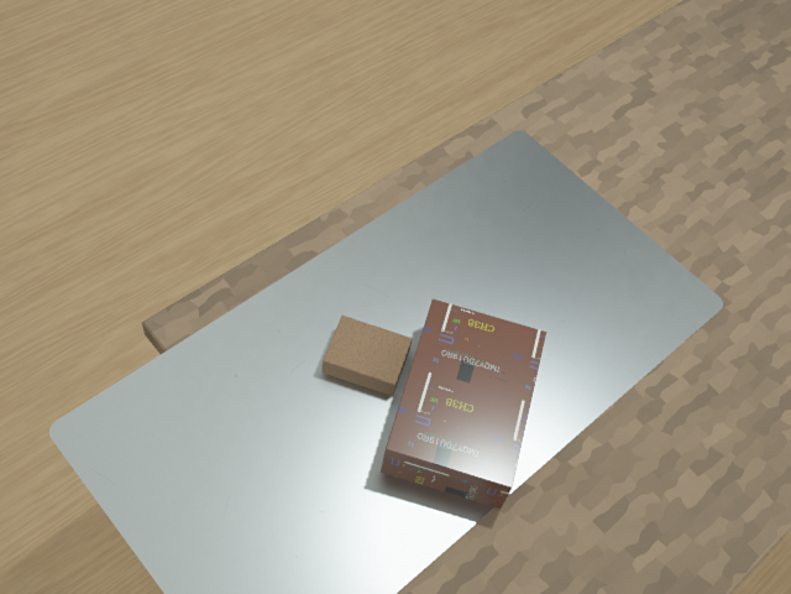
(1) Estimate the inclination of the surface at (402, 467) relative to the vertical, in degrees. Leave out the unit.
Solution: 0
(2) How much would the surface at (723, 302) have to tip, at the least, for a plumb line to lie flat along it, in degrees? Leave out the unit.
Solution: 88
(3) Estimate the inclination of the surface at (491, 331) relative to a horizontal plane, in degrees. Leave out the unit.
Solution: 0
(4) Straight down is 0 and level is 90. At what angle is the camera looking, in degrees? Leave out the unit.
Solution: 34
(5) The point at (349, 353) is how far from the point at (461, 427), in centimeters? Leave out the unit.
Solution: 14.1
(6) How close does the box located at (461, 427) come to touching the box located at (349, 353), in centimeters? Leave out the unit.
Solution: 0.8
